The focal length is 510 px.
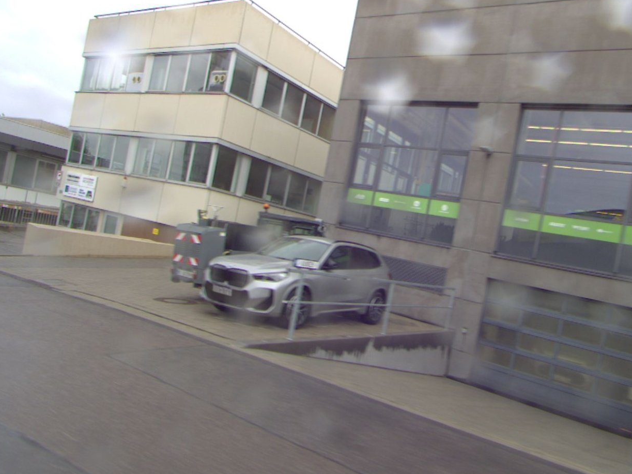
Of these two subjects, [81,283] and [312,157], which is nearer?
[81,283]

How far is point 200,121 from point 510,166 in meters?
11.6

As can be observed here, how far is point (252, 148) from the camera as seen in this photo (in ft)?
64.8

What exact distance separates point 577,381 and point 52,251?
13823mm

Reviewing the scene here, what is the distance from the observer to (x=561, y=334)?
10.7m

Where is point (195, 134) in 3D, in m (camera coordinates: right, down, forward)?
(-4.25, -3.55, 19.22)

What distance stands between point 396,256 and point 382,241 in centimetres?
61

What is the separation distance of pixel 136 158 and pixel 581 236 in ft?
56.9

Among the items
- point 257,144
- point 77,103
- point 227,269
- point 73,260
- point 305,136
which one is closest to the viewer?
point 227,269

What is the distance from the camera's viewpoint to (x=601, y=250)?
411 inches

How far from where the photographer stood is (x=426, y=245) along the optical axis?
42.3ft

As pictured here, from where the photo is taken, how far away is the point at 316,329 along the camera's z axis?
365 inches

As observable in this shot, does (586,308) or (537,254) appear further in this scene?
(537,254)

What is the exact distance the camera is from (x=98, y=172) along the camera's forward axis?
23.0 m

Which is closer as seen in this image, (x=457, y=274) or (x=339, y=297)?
(x=339, y=297)

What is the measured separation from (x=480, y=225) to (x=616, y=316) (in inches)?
142

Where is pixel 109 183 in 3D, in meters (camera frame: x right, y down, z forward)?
(-8.40, -2.08, 22.37)

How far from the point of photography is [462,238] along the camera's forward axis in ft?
40.3

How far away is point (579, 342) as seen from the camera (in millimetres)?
10437

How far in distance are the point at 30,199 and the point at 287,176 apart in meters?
20.1

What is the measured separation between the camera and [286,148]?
69.3ft

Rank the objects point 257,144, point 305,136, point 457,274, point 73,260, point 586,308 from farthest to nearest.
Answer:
point 305,136 → point 257,144 → point 73,260 → point 457,274 → point 586,308

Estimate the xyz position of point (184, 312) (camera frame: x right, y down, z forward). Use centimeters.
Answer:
(-225, 127, 918)
